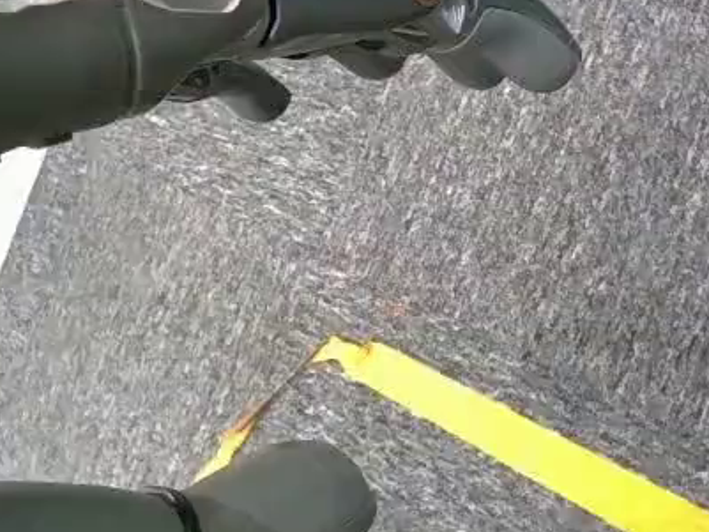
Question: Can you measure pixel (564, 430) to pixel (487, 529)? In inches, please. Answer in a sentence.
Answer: The Euclidean distance from pixel (564, 430) to pixel (487, 529) measures 4.1 inches.

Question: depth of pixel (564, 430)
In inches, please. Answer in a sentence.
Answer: From the lens, pixel (564, 430) is about 23.0 inches away.

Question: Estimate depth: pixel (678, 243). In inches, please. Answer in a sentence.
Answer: As far as I can tell, pixel (678, 243) is 22.0 inches from the camera.

